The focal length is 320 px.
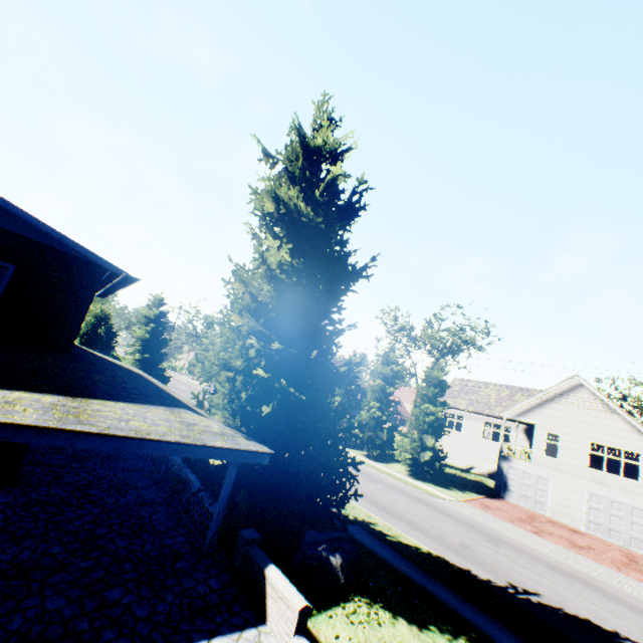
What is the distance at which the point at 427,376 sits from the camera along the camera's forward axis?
30375mm

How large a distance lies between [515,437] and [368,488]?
18.8 meters

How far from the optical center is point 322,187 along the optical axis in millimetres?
10406

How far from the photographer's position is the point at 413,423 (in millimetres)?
29047

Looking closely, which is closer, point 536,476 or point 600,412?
point 600,412

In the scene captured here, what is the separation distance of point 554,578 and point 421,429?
1498 cm

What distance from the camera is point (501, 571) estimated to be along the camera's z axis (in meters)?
13.1

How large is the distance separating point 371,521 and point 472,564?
421 cm

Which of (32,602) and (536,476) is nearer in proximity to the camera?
(32,602)

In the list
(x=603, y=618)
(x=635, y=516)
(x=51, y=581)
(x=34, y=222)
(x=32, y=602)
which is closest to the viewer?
(x=32, y=602)

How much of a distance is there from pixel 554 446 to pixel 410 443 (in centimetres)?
1606

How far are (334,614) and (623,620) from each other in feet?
39.2

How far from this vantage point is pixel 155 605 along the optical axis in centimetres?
646

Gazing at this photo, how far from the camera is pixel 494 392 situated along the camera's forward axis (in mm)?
38406

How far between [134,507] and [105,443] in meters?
4.89

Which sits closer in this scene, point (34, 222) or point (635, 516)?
point (34, 222)

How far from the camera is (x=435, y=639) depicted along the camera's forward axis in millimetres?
7801

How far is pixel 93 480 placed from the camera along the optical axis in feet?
36.4

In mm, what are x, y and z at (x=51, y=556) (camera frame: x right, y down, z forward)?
(-5900, 5131, 7031)

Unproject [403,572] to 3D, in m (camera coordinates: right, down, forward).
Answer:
(2.67, 8.19, 10.50)

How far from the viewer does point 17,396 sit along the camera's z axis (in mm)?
6613

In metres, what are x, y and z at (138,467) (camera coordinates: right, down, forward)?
(-7.61, 6.07, 13.35)

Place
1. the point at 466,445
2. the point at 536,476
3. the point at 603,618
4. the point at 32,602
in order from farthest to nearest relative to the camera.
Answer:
the point at 466,445 > the point at 536,476 > the point at 603,618 > the point at 32,602
